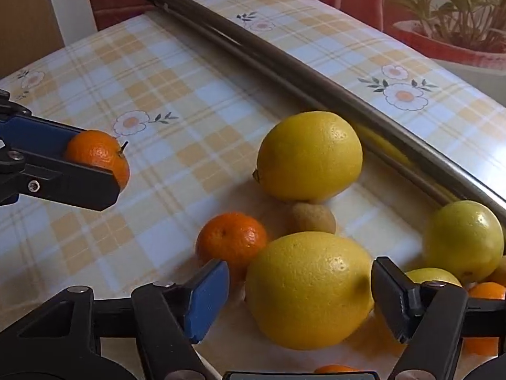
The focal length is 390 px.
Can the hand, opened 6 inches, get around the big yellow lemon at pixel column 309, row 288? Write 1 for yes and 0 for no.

1

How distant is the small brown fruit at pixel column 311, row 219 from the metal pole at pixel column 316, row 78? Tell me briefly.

Straight line: 5.1 inches.

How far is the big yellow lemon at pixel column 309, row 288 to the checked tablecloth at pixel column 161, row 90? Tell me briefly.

roughly 9.7 inches

